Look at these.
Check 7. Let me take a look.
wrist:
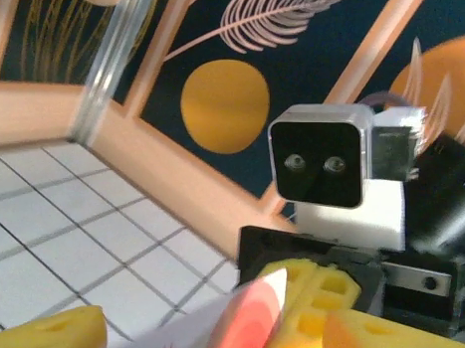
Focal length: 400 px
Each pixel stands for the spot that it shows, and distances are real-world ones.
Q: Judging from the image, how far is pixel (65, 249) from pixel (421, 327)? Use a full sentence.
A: The distance separating pixel (65, 249) and pixel (421, 327) is roughly 484 millimetres.
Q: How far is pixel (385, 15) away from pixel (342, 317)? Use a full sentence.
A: The Euclidean distance from pixel (385, 15) to pixel (342, 317) measures 648 millimetres.
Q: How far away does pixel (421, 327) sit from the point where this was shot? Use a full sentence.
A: Pixel (421, 327) appears at a camera distance of 173 millimetres.
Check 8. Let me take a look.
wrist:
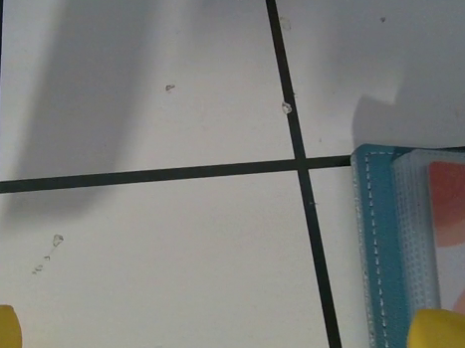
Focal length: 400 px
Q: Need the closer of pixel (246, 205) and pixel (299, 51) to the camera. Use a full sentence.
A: Between pixel (246, 205) and pixel (299, 51), the one closer to the camera is pixel (246, 205).
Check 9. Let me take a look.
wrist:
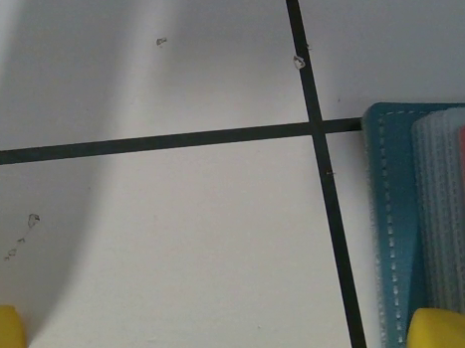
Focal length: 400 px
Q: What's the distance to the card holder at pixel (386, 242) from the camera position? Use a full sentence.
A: The card holder at pixel (386, 242) lies at roughly 104 millimetres from the camera.
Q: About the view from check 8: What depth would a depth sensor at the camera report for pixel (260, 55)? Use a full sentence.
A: Along the camera's viewing axis, pixel (260, 55) is 145 millimetres out.
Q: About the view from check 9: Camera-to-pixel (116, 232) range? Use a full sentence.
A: The camera sees pixel (116, 232) at a depth of 100 millimetres.
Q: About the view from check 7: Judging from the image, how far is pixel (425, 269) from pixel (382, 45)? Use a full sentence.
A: distance from pixel (425, 269) to pixel (382, 45) is roughly 544 millimetres
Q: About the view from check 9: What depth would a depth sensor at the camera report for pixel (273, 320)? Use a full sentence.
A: The camera sees pixel (273, 320) at a depth of 99 millimetres.
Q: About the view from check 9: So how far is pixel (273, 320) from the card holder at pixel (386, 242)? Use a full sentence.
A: As the crow flies, pixel (273, 320) to the card holder at pixel (386, 242) is 36 millimetres.
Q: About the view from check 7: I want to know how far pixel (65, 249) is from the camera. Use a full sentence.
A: Looking through the camera, pixel (65, 249) is about 538 millimetres away.
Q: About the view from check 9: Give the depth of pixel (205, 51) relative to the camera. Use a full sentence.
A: The distance between the lens and pixel (205, 51) is 116 millimetres.
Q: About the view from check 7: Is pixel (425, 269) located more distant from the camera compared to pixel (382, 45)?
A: No
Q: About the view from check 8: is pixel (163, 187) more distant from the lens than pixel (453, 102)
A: No
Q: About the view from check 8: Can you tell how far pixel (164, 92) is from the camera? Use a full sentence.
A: The camera is separated from pixel (164, 92) by 135 millimetres.
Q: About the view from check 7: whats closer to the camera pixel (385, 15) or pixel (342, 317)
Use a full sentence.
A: Looking at pixel (385, 15) and pixel (342, 317), the camera sits closer to pixel (342, 317).
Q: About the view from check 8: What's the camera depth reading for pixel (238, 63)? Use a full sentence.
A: Judging by eye, pixel (238, 63) is 143 millimetres from the camera.
